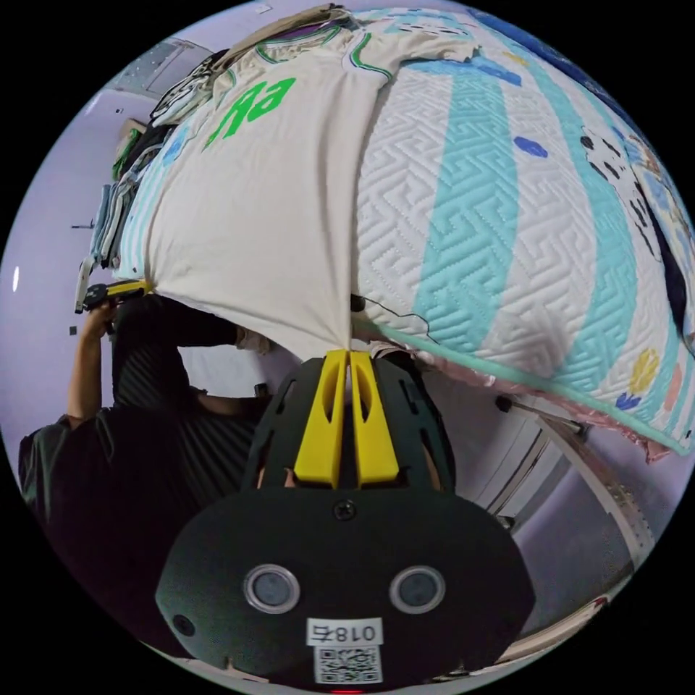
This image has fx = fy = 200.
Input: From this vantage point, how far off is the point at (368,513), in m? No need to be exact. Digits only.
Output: 0.04
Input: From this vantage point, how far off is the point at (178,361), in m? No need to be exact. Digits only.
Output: 0.40
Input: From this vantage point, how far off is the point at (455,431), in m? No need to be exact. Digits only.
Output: 0.66
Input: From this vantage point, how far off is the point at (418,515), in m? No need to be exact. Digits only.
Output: 0.04
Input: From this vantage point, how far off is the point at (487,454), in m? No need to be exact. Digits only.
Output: 0.61
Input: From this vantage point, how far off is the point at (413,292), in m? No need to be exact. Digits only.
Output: 0.14
